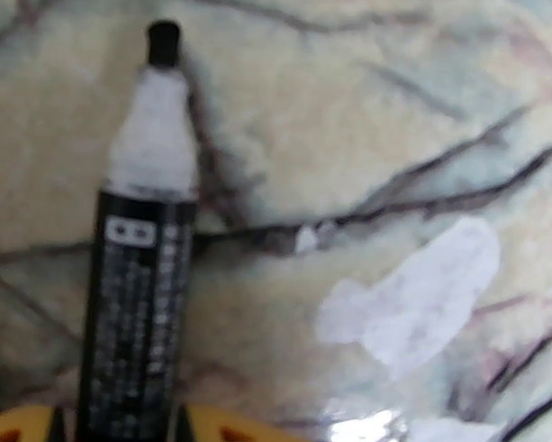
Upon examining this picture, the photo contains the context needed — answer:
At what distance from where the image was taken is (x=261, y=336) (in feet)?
0.337

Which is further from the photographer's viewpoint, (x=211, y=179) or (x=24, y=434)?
(x=211, y=179)

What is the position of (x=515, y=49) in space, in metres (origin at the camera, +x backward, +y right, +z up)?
(-0.101, 0.046, 0.029)

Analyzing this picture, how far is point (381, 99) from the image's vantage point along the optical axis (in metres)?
0.099

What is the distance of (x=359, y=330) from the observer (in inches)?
4.13

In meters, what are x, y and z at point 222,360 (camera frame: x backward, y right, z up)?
(-0.103, -0.008, -0.024)

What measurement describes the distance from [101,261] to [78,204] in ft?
0.054

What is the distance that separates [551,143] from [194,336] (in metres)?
0.075

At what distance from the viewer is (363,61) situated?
97 mm

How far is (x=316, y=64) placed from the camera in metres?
0.096

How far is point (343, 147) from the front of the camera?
9.9cm

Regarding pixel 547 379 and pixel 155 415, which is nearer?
pixel 155 415

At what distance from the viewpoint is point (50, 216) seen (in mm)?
95

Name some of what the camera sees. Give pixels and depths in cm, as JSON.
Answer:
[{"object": "uncapped black pen", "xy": [137, 272], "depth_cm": 8.2}]

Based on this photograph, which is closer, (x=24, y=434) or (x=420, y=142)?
(x=24, y=434)

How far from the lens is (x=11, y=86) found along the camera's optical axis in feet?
0.296

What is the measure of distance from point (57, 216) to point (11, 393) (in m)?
0.035
